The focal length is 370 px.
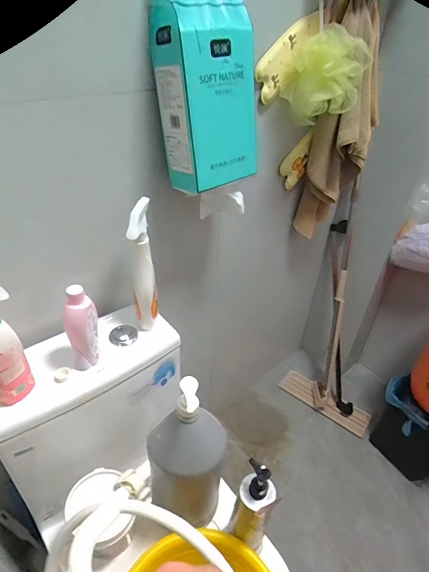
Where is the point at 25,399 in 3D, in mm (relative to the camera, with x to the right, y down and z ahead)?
(-333, 200, 652)

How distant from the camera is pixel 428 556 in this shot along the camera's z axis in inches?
44.72

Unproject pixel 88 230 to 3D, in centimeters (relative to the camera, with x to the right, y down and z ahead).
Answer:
(-26.5, -11.7, 78.1)

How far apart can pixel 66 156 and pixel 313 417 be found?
1301 mm

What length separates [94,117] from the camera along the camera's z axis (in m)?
0.695

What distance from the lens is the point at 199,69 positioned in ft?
1.993

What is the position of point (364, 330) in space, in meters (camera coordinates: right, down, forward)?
(0.653, 0.192, 1.602)

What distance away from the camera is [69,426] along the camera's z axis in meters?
0.820

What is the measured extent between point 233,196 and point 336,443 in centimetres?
111.4

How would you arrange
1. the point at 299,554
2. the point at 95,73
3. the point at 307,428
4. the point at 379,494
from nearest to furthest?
the point at 95,73
the point at 299,554
the point at 379,494
the point at 307,428

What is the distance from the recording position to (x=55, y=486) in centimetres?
80.0

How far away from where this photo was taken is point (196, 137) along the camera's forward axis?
65.3cm

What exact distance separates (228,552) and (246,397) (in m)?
0.882

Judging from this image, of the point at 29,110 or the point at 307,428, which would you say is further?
the point at 307,428

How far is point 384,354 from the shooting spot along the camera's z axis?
163.3 cm

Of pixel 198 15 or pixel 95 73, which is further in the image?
pixel 95 73

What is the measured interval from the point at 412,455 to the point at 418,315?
518 millimetres

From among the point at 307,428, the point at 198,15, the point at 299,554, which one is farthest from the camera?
the point at 307,428

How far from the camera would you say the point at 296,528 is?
1182 mm

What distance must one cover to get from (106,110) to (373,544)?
1432mm

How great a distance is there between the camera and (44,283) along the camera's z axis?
790mm

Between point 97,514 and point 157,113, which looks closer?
point 97,514

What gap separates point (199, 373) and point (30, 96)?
1.107 metres
